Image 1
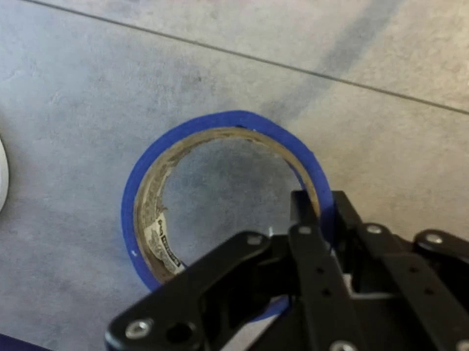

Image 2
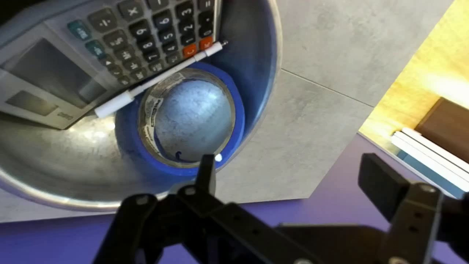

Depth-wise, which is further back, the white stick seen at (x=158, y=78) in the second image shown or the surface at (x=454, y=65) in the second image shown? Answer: The surface at (x=454, y=65) in the second image shown.
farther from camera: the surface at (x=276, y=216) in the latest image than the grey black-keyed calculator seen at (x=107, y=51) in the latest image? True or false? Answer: True.
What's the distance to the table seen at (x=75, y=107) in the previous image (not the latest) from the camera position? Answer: ~9 inches.
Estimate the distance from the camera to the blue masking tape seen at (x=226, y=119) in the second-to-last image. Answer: ~6 inches.
